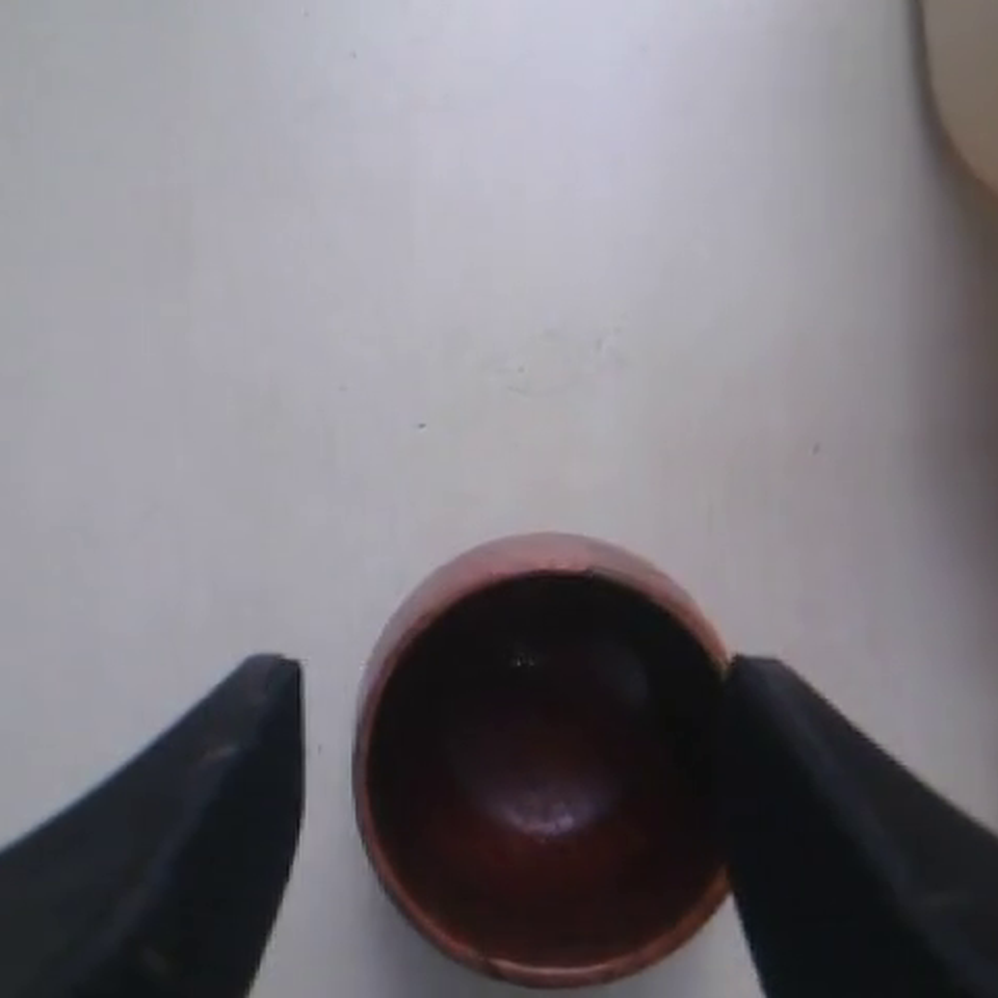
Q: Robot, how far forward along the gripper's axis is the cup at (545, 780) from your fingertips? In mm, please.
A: ~87 millimetres
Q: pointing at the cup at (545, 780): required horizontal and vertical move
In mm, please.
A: 7 millimetres to the right, then 75 millimetres down
